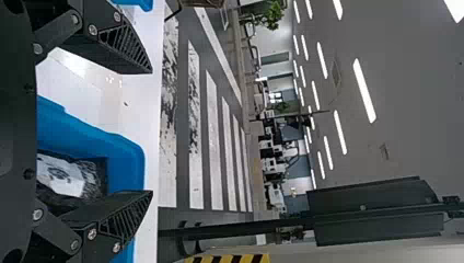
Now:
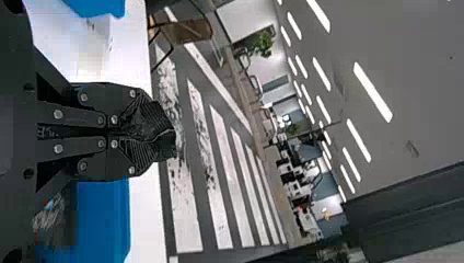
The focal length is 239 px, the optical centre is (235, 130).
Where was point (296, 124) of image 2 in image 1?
[286, 102]
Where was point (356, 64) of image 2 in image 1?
[356, 60]
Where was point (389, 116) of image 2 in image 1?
[372, 117]
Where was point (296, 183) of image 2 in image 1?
[272, 160]
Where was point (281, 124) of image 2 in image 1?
[272, 100]
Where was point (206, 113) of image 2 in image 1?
[201, 78]
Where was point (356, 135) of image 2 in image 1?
[339, 127]
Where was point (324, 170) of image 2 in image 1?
[302, 152]
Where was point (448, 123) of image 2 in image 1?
[420, 136]
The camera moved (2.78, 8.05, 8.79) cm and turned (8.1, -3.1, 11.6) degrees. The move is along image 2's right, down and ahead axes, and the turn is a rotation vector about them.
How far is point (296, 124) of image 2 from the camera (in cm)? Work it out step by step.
In image 1: (286, 102)
Lens distortion: small
Without the rotation = (286, 102) rotated by (-8.1, 3.1, -11.6) degrees = (296, 125)
Disparity in y = 125 - 124 = 1 px, too small to triangulate
Depth by eye ~ 986.0 cm
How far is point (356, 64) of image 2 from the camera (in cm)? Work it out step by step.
In image 1: (356, 60)
Lens distortion: small
Without the rotation = (356, 60) rotated by (-8.1, 3.1, -11.6) degrees = (354, 70)
Disparity in y = 70 - 64 = 6 px, too small to triangulate
Depth by eye ~ 452.5 cm
